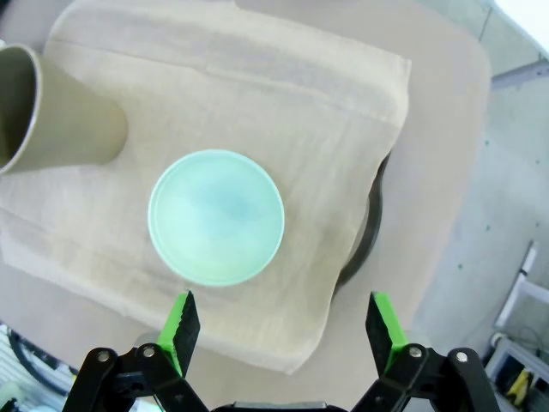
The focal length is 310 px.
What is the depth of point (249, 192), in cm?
26.5
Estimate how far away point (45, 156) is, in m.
0.168
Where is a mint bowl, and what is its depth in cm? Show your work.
Location: (214, 215)
Edge pixels: (147, 218), (284, 218)
Size in the image = 284 − 147 = 137 px
Real size ≈ 11.4 cm
Depth = focal length × real size / size in the image = 310 × 11.4 / 137 = 25.8 cm
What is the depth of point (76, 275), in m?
0.282
